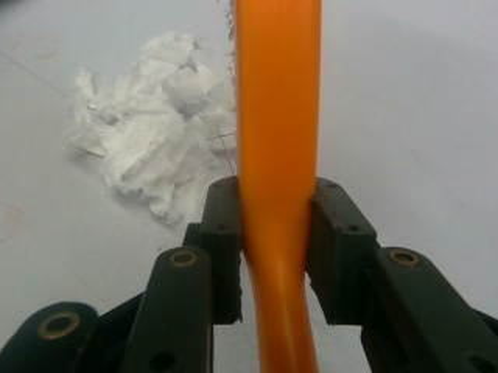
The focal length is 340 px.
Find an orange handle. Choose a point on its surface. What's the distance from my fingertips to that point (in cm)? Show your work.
Where the fingertips would meet: at (268, 205), depth: about 11.2 cm
Orange handle: at (277, 24), depth: about 8.2 cm
Ahead = object depth - fingertip depth = 8.2 - 11.2 = -3.0 cm
Right of the fingertips: about 0.0 cm
Down from the fingertips: about -4.6 cm
Straight-line distance = sqrt(ahead^2 + right^2 + down^2) = sqrt((-3.0)^2 + 0.0^2 + (-4.6)^2) = 5.5 cm
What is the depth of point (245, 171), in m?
0.091
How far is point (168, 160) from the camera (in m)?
0.227
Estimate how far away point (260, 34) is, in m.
0.082
